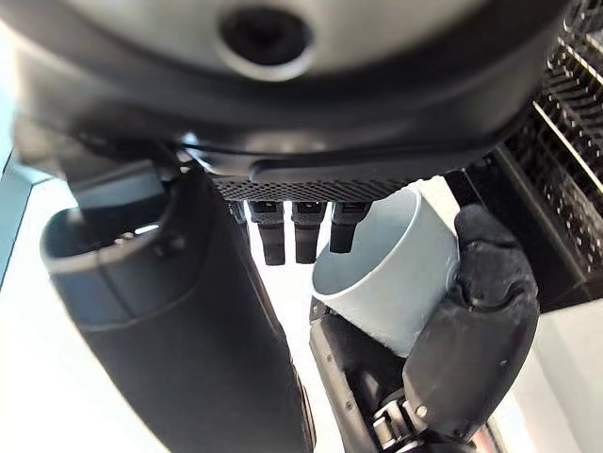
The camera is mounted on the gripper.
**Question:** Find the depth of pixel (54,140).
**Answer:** 4.8 centimetres

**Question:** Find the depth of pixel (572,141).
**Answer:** 38.3 centimetres

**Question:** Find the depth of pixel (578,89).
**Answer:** 40.7 centimetres

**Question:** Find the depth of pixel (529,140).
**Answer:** 40.2 centimetres

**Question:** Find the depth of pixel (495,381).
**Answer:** 12.2 centimetres

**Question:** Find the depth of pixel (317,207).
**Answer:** 15.0 centimetres

